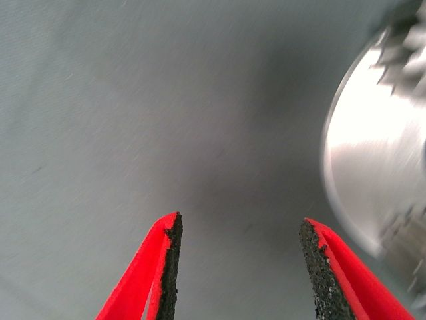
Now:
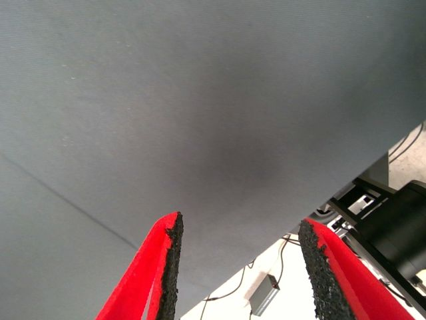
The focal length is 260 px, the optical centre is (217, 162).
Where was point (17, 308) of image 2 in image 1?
out of view
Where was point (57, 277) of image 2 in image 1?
out of view
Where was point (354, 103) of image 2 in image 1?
out of view
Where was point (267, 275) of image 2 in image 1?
out of view
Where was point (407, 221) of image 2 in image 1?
out of view
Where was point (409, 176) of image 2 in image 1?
out of view
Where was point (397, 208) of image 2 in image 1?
out of view
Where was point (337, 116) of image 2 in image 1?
out of view
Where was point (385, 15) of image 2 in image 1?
out of view
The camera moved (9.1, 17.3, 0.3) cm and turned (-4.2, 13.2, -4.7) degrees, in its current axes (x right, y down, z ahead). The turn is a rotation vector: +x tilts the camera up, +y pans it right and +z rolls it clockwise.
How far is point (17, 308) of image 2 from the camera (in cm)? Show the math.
Match in image 1: out of view, so can't triangulate
Estimated depth ≈ 23.7 cm
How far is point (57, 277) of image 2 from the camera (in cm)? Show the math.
Match in image 1: out of view, so can't triangulate
Estimated depth ≈ 23.0 cm
